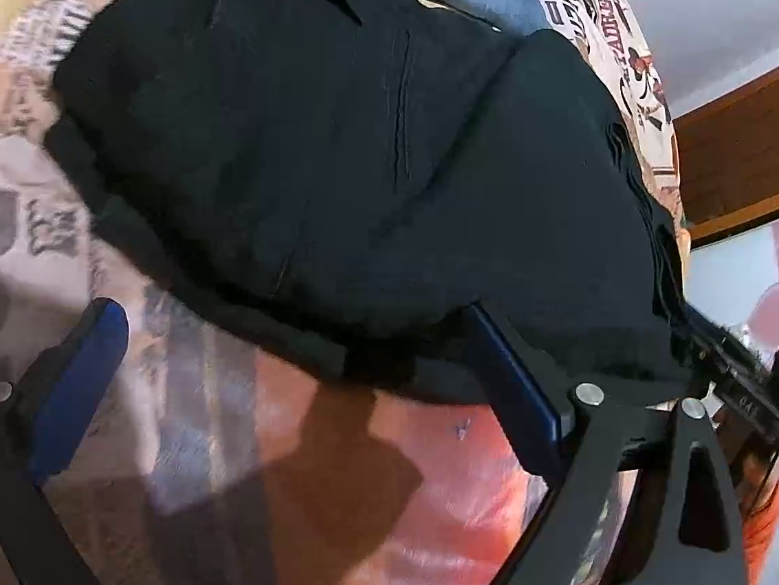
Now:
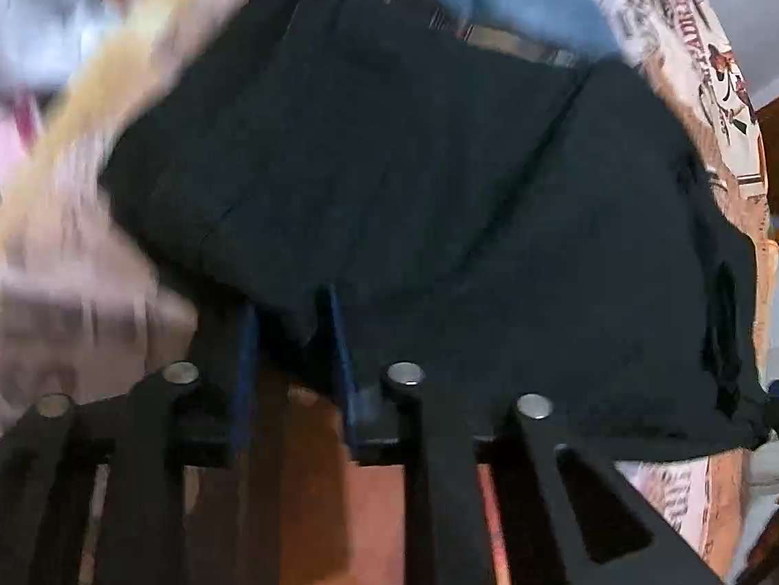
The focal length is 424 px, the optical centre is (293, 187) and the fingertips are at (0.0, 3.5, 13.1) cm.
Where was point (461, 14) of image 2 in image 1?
out of view
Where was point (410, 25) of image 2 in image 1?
out of view
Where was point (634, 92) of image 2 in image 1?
[567, 59]
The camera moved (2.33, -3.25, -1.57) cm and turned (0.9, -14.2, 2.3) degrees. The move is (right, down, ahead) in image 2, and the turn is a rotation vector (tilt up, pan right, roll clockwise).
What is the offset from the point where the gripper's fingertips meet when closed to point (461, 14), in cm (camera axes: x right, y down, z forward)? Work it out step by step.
In image 1: out of view, so can't triangulate
Depth: about 28.0 cm
Right of the camera: about 12.5 cm
Down from the camera: about -12.9 cm
Offset = (right, down, depth) - fingertips = (12.5, -12.9, 28.0) - (0.0, 3.5, 13.1) = (12.5, -16.4, 14.9) cm
Is that point where the fingertips would close? no
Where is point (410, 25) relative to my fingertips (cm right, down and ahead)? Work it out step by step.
In image 1: out of view, so can't triangulate
Depth: about 19.5 cm
Right of the camera: about 5.9 cm
Down from the camera: about -8.1 cm
Offset = (right, down, depth) - fingertips = (5.9, -8.1, 19.5) - (0.0, 3.5, 13.1) = (5.9, -11.6, 6.4) cm
Is that point where the fingertips would close? no
